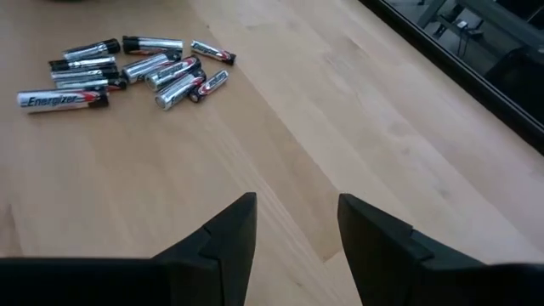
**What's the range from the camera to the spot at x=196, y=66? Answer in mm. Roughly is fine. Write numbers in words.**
Two hundred forty-four millimetres.

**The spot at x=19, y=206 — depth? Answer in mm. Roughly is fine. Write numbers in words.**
One hundred fifty millimetres.

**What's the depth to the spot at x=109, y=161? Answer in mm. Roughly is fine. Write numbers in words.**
One hundred eighty millimetres.

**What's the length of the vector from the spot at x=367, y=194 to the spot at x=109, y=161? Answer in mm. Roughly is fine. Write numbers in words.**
One hundred ninety-three millimetres.

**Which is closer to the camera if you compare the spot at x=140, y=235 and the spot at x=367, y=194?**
The spot at x=140, y=235.

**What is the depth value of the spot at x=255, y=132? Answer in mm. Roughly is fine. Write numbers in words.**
Two hundred thirty-one millimetres.

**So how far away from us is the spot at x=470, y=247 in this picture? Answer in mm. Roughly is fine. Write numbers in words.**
Two hundred twenty-six millimetres.

